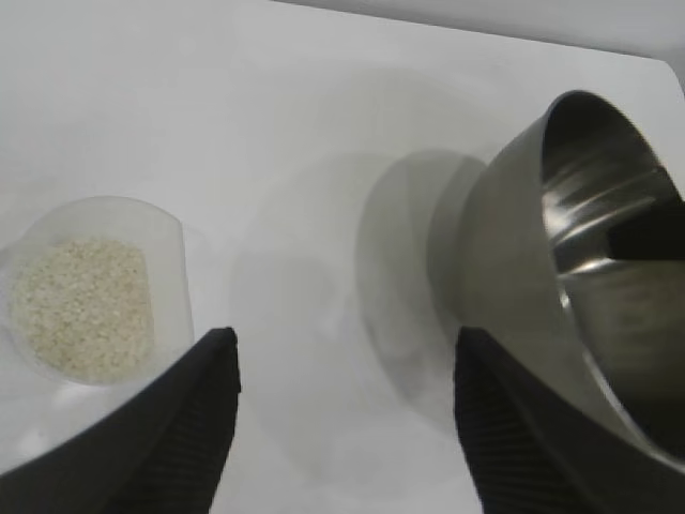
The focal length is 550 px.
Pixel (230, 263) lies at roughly 31.6 centimetres from the camera.
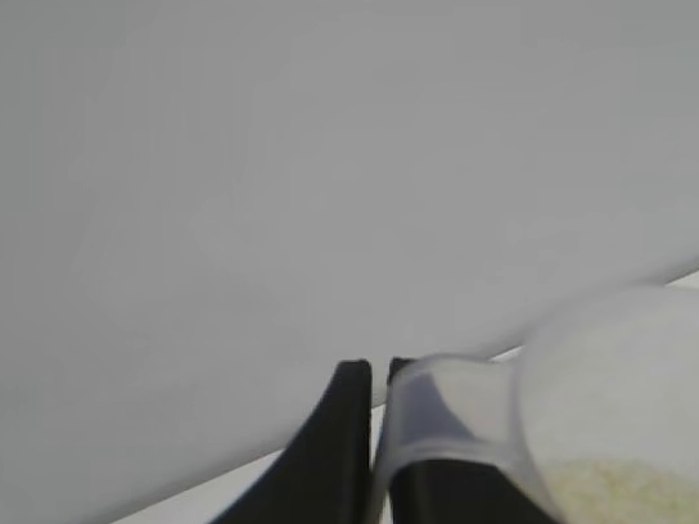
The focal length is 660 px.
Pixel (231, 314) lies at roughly 36.5 centimetres from the camera.
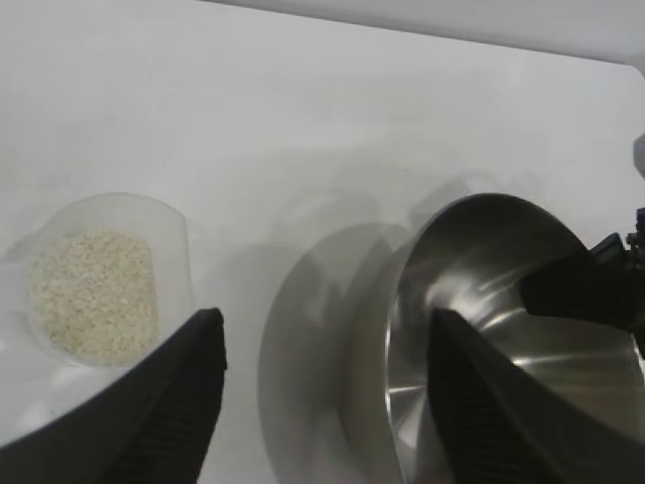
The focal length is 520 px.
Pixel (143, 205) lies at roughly 29.2 centimetres from the camera.
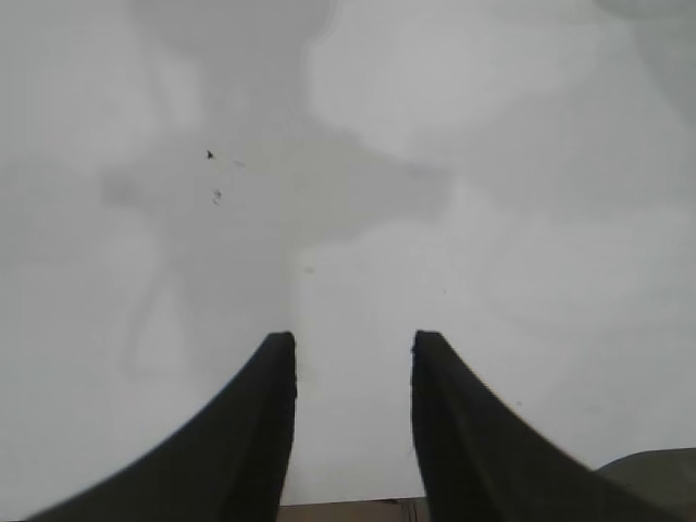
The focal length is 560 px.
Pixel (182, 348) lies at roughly 32.0 centimetres from the camera.
